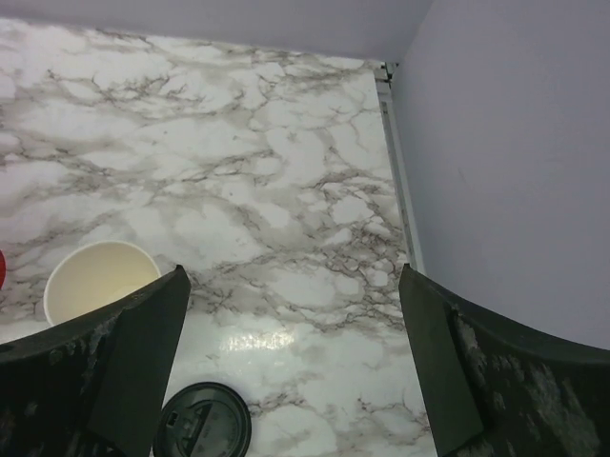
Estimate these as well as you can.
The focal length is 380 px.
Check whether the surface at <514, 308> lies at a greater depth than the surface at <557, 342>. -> yes
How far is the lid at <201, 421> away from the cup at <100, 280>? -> 16.9 centimetres
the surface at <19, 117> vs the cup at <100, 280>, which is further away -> the surface at <19, 117>
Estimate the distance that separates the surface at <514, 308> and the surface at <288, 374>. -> 24.8 centimetres
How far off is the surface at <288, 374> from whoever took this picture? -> 41.0 centimetres
